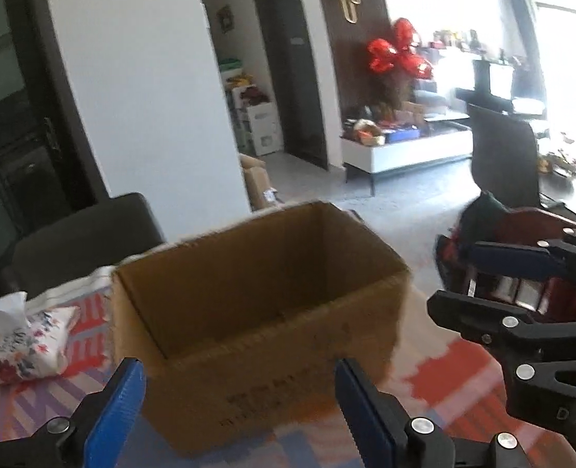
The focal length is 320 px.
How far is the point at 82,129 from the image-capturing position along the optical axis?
1.046m

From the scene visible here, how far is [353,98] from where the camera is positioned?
7.920 ft

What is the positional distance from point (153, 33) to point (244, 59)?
9.521 ft

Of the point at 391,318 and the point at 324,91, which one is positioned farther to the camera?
the point at 324,91

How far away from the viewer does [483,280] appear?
53.3 cm

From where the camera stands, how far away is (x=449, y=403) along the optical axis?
27.1 cm

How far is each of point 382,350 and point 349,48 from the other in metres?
2.523

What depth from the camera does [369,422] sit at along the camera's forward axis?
76mm

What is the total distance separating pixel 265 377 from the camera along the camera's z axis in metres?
0.218

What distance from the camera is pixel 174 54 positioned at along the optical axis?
1.112 m

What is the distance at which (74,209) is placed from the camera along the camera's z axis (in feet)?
4.058

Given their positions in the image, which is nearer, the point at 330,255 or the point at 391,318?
the point at 391,318

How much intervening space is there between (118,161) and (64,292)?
2.704ft

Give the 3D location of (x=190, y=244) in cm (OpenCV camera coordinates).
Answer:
(-9.5, 1.0, 30.4)

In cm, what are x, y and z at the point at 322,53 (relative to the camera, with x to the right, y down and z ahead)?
(32.1, -145.7, 227.2)

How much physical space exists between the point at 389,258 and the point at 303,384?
0.416 ft

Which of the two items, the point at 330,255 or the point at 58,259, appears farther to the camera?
the point at 58,259
